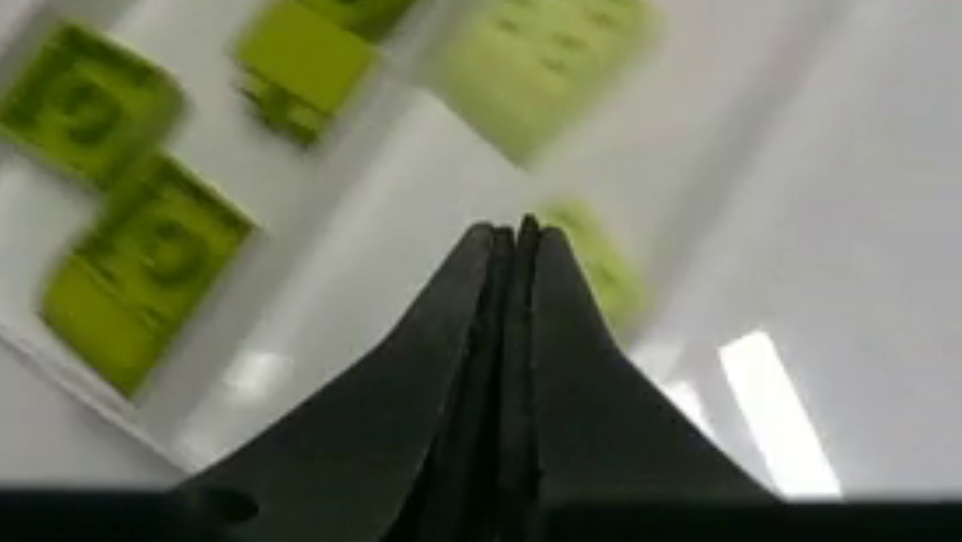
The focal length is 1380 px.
If a scanner swept across the photo starting from its right edge, which would it reach first, the lime green lego at (166,236) or the lime brick at (554,36)? -> The lime brick
Looking at this photo, which side of the lime brick at (554,36) holds the lime green lego at (166,236), left or right? -> Left
If a waterline drawn on the image rose steadily from its bottom edge, which of the lime brick at (554,36) or the lime green lego at (166,236) would it reach last? -> The lime brick
